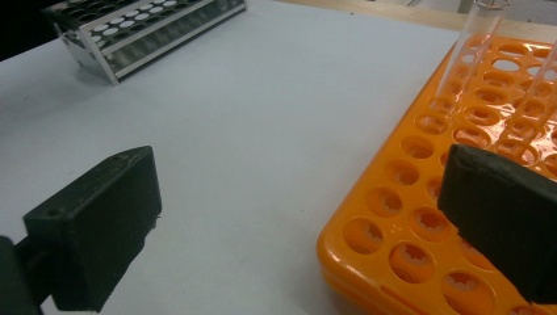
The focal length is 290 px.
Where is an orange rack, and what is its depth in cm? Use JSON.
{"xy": [401, 264], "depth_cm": 12.8}
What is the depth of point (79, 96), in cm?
33.9
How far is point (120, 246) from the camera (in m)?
0.068
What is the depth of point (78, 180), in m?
0.067
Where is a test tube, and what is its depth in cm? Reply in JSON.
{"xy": [486, 13], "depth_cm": 13.3}
